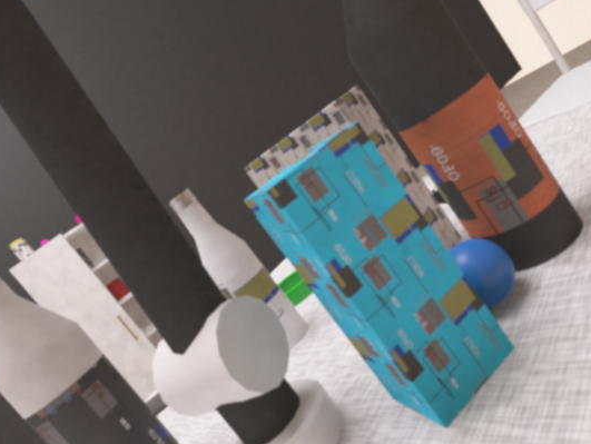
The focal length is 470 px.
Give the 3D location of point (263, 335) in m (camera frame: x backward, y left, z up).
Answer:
(-0.362, 0.024, -0.086)

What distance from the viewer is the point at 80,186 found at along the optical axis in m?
0.336

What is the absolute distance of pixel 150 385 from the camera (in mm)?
2445

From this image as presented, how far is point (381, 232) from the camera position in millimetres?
297

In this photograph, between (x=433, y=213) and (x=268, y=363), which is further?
(x=433, y=213)

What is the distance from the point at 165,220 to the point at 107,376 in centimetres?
16.4

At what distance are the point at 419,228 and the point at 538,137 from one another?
467mm

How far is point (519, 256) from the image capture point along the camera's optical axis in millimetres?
394

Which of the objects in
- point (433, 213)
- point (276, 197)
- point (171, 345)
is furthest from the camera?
point (433, 213)

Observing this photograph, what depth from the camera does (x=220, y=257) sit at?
56.5 cm

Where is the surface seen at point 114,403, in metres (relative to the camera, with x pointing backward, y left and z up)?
(-0.412, 0.154, -0.154)

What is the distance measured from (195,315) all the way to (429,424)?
0.581 feet

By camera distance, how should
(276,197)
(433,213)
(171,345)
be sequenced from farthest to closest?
(433,213) > (171,345) > (276,197)

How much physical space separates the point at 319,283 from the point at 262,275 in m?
0.272

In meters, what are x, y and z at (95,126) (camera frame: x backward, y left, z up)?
(-0.346, 0.146, 0.070)

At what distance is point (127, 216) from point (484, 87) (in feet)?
0.952

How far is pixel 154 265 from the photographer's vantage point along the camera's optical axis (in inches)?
13.43

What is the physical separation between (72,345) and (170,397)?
0.110 m

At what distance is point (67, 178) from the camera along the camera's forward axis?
0.337m

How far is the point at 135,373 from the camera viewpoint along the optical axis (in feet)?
7.972

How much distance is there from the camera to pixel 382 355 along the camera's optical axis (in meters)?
0.311

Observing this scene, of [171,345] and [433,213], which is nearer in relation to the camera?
[171,345]
